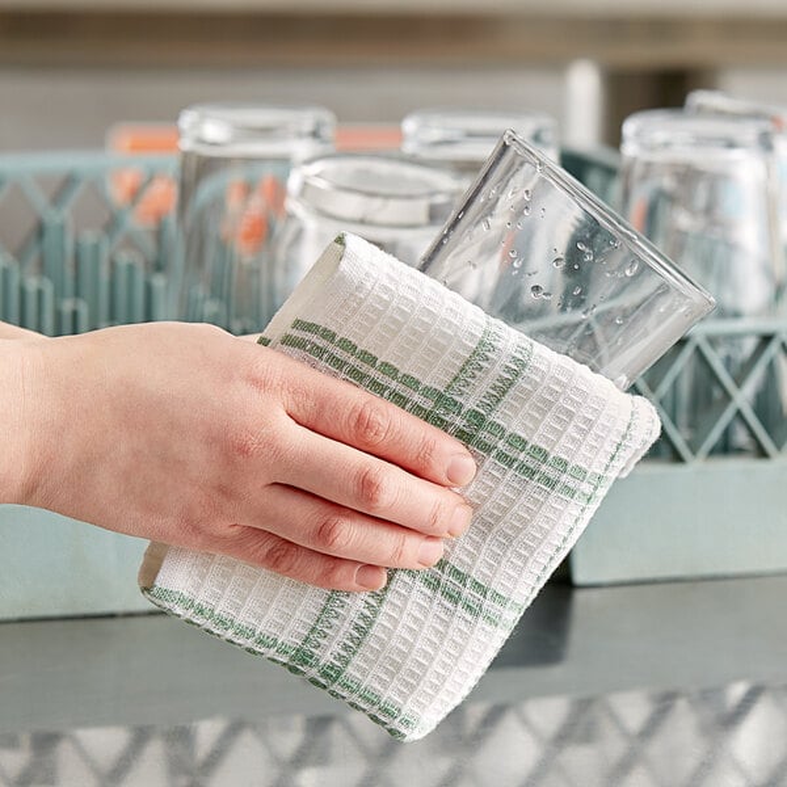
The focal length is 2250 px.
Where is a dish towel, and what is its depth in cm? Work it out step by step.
Position in the image: (510, 491)
Endpoints: (329, 691), (506, 329)
Span in pixels = √((506 - 329)² + (691 - 329)²) = 403 px
True span ≈ 14.5 cm
Distance = focal length · true span / span in pixels = 2250 · 14.5 / 403 = 81.0 cm
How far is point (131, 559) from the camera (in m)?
0.942
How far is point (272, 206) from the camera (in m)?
1.149
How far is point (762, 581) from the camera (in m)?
1.020
